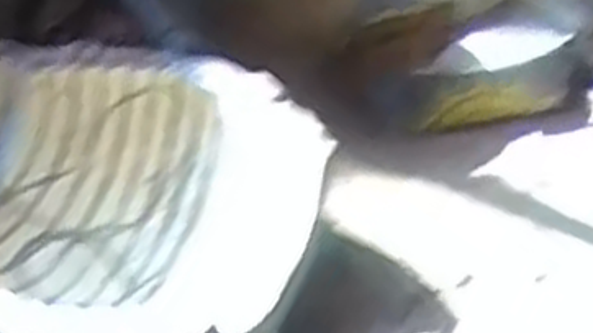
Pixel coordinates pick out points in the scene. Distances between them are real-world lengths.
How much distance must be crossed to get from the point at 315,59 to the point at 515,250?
30.1 centimetres

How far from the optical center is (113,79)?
1111mm

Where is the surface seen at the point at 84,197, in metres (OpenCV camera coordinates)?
(-0.194, 0.028, 1.117)

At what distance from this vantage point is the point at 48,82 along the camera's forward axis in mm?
1106

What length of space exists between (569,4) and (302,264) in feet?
1.569

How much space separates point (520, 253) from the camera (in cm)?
112.9

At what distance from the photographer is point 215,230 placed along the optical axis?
1090mm

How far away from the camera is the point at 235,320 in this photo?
1.023 metres

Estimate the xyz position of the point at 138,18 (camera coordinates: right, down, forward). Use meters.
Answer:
(-0.174, -0.163, 1.347)

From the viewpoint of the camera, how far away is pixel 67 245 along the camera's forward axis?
3.626 ft

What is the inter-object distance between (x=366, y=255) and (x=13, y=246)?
0.312 m

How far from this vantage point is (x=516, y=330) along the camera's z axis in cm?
108.7

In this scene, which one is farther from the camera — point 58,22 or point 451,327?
point 58,22

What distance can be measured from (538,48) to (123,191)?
467 mm

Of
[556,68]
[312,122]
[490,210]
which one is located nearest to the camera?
[312,122]

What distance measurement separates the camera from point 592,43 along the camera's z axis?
51.91 inches

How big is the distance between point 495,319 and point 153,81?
37.7 centimetres

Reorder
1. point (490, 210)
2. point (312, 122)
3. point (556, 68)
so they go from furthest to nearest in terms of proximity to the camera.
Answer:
1. point (556, 68)
2. point (490, 210)
3. point (312, 122)

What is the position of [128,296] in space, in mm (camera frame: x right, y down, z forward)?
(-149, 115, 1089)

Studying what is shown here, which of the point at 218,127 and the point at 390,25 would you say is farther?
the point at 390,25

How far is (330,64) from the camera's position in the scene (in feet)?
4.167

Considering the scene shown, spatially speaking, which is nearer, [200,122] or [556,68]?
[200,122]

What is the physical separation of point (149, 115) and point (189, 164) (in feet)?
0.190
